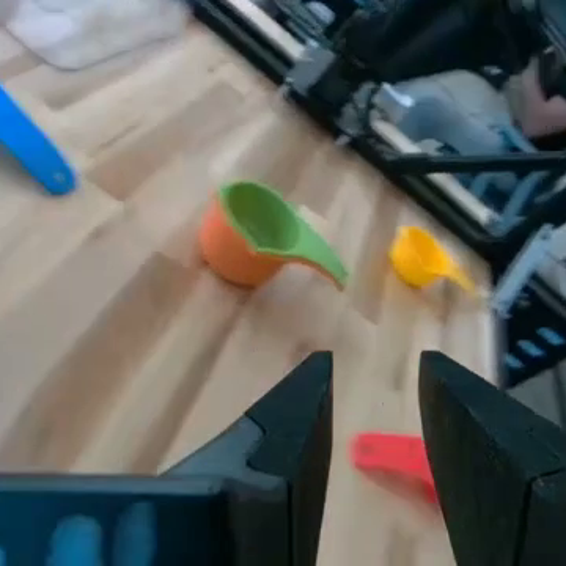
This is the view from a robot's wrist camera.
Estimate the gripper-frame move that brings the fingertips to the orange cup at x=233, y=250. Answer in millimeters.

left 96mm, then down 60mm, then forward 309mm

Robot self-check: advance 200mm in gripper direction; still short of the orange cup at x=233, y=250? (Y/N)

Y

